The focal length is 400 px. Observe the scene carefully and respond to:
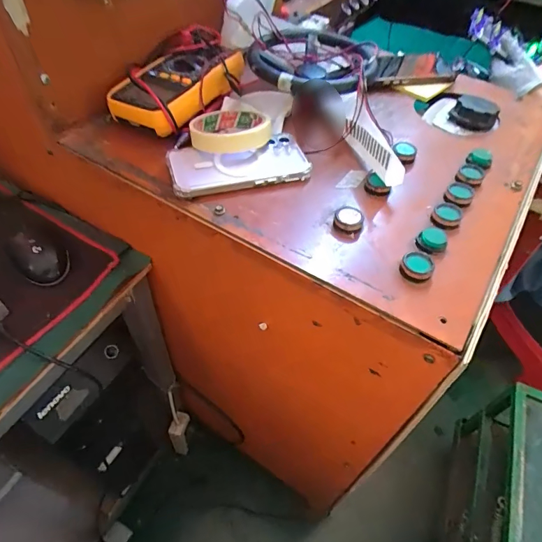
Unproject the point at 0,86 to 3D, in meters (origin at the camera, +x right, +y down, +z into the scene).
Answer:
(-0.317, -0.217, 0.468)

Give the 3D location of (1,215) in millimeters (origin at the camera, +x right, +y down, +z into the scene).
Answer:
(-382, -79, 565)

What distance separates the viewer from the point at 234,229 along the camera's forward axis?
401 millimetres

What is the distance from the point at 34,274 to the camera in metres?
0.50

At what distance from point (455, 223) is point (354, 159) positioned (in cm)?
14.4

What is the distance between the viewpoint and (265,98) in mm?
555

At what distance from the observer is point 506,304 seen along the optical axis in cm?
113.2

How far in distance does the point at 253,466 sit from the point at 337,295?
792 millimetres

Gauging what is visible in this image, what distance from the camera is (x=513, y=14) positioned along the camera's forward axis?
101.5cm

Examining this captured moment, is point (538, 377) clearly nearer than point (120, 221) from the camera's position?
No

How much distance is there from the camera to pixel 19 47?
40.2cm

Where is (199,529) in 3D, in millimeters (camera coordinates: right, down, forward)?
(-169, 611, 944)

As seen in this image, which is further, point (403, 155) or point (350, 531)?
point (350, 531)

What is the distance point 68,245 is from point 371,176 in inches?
15.87

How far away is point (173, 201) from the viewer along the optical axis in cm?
42.1

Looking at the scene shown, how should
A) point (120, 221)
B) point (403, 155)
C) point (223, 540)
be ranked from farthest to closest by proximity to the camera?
1. point (223, 540)
2. point (120, 221)
3. point (403, 155)

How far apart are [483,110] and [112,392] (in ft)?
2.36

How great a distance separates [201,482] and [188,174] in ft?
2.74

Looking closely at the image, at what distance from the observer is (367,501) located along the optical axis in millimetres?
1052

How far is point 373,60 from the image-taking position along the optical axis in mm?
466

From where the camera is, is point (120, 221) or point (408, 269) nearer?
point (408, 269)

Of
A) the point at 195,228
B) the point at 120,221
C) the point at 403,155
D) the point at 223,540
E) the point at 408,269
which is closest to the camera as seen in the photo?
the point at 408,269

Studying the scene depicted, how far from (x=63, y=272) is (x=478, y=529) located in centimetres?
83.3
